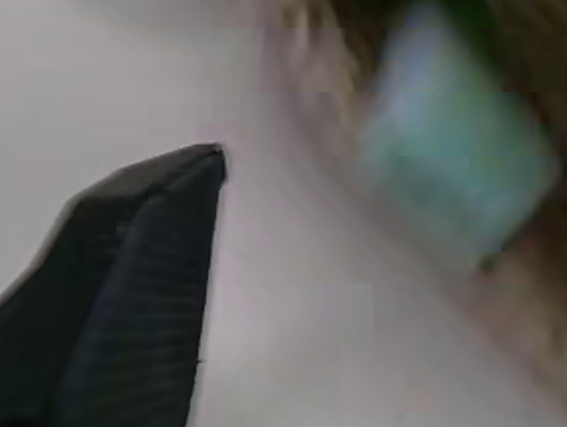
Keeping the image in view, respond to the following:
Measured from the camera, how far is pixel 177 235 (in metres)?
0.085

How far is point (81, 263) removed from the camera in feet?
0.231

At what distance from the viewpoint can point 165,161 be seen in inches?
3.89

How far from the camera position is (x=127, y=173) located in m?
0.096

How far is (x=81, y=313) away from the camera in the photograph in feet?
0.215

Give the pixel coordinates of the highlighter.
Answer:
(455, 145)
